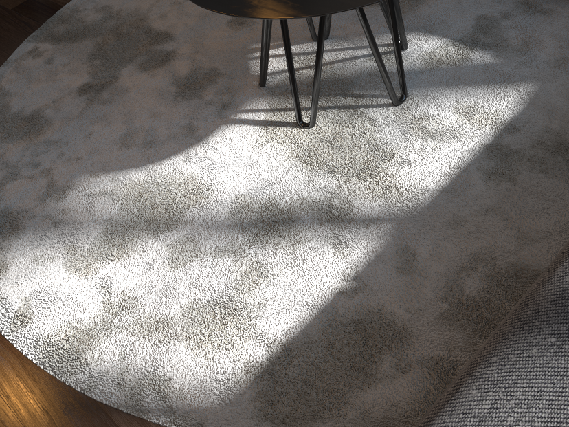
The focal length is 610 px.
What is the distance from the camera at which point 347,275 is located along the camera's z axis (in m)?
1.48

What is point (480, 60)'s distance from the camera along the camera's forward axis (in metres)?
1.98

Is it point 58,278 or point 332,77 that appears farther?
point 332,77

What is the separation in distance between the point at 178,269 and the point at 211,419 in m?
0.44

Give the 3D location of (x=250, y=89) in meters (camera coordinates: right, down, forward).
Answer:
(-0.12, -0.42, 2.09)

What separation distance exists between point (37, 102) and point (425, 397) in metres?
1.79

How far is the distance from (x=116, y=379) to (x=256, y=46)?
136 cm

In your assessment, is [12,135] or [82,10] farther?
[82,10]

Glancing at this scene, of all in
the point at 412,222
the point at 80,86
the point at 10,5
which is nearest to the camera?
the point at 412,222

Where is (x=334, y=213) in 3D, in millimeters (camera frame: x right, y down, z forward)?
(133, 1, 1636)

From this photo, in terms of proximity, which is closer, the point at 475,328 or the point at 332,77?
the point at 475,328

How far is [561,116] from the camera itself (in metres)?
1.75

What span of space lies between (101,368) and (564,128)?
1.38m

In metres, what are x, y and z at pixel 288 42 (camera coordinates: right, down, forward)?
(0.01, -0.49, 1.79)

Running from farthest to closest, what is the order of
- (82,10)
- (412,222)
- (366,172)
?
(82,10) > (366,172) > (412,222)

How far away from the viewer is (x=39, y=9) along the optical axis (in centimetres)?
285

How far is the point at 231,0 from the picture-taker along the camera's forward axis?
5.11 feet

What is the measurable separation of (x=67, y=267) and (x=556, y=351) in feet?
4.20

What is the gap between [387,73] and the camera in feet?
5.99

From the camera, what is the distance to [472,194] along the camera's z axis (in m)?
1.60

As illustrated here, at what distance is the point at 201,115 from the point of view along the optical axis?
6.69ft

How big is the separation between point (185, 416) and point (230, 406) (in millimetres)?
101

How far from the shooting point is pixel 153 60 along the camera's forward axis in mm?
2341
